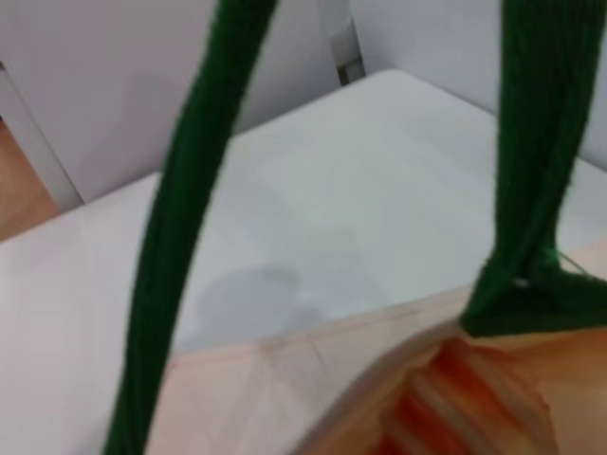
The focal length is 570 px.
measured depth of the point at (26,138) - 70.5 cm
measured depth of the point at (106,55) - 68.0 cm
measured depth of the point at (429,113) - 62.9 cm
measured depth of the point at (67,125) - 70.5 cm
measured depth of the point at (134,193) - 68.5 cm
